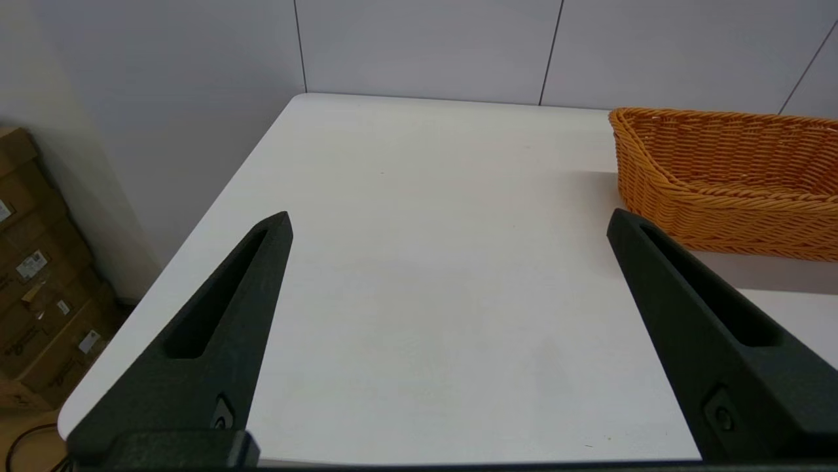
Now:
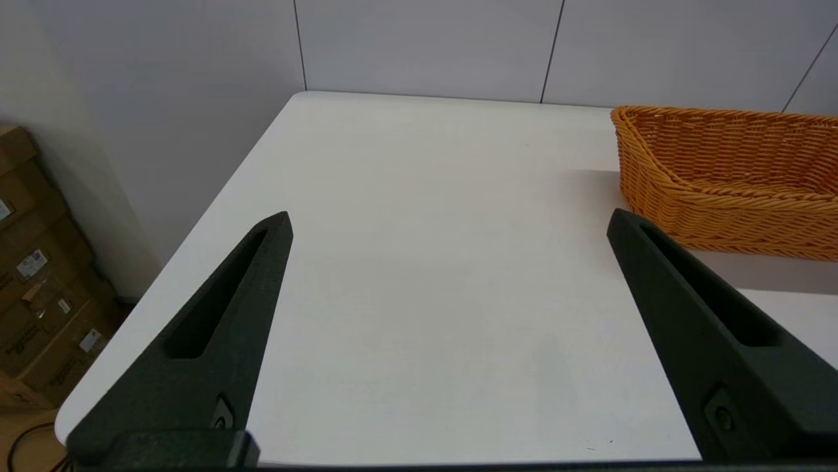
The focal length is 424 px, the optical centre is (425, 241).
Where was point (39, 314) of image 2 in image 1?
[38, 316]
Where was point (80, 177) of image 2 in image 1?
[80, 178]
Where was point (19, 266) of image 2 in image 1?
[19, 267]
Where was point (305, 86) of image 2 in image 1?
[305, 88]
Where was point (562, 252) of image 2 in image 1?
[560, 253]
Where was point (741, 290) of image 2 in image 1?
[740, 290]
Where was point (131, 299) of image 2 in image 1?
[130, 300]
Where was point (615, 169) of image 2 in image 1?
[613, 170]
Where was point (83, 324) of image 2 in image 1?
[82, 326]
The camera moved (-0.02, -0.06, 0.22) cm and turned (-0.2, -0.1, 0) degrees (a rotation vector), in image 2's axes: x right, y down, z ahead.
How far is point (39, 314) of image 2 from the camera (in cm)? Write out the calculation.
Match in image 1: (38, 316)
Lens distortion: small
With the camera's turn undone = (38, 316) rotated by (0.2, 0.1, 0) degrees = (40, 314)
Parallax in x = 40 - 39 = 1 px, too small to triangulate
Depth ~ 91.7 cm
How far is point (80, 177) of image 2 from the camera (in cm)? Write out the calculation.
Match in image 1: (80, 178)
Lens distortion: small
With the camera's turn undone = (80, 178) rotated by (0.2, 0.1, 0) degrees = (81, 177)
Parallax in x = 81 - 80 = 1 px, too small to triangulate
Depth ~ 87.2 cm
